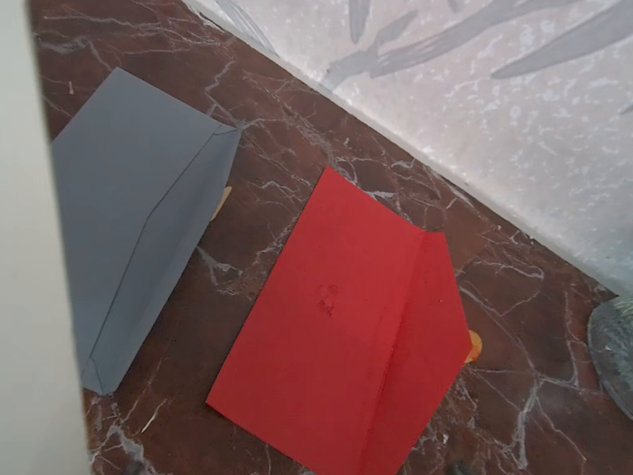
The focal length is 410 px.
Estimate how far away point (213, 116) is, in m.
0.361
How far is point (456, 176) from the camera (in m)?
0.478
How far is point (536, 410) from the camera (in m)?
0.349
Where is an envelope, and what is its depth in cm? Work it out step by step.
Location: (349, 351)
Opposite edges: (264, 287), (445, 392)
Size in pixels = √((445 - 264)² + (392 - 287)²) = 209 px
True size ≈ 14.4 cm
Depth = focal length · true size / size in pixels = 410 · 14.4 / 209 = 28.2 cm
